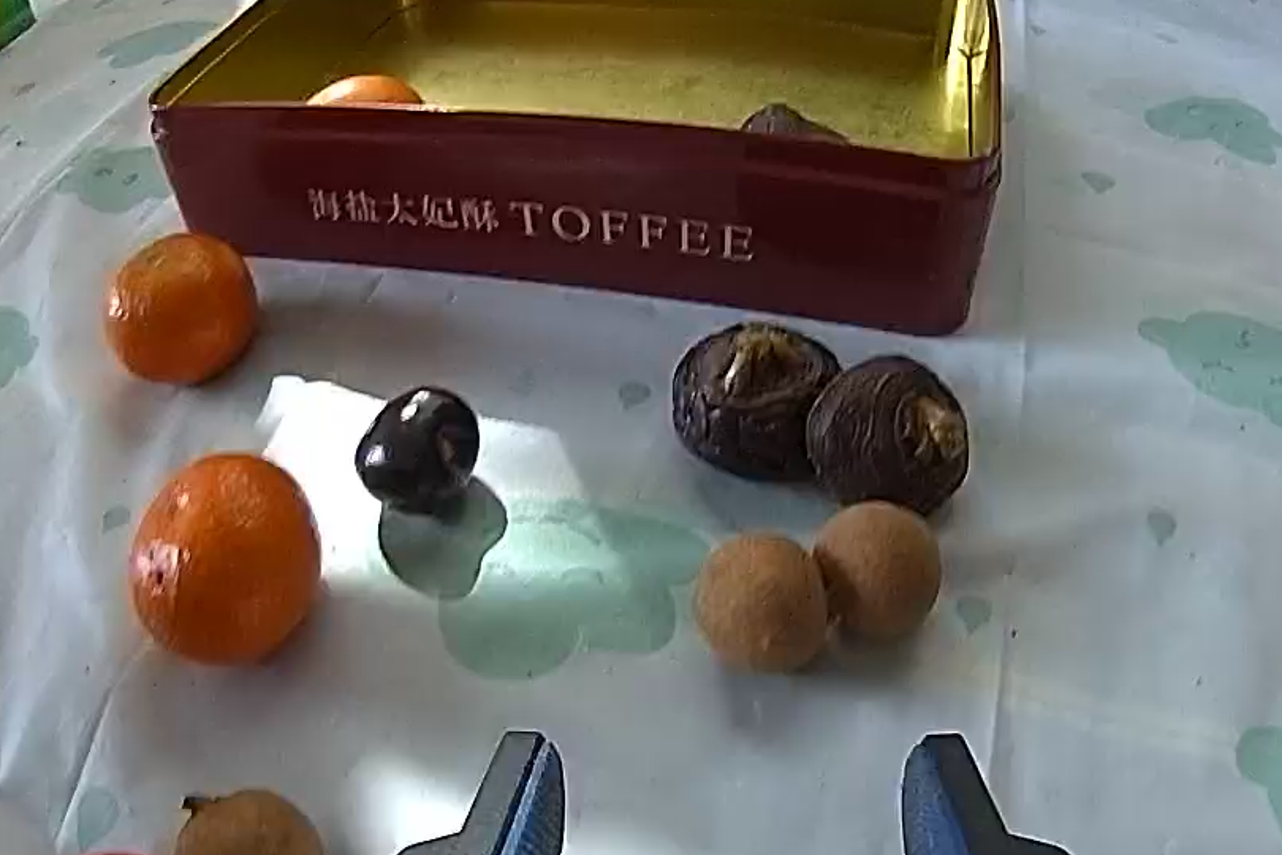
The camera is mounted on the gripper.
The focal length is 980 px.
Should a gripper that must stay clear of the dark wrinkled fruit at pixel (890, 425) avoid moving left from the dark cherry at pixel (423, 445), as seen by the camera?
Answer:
No.
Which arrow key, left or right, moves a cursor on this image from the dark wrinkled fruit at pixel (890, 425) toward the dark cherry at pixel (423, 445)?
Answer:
Left.
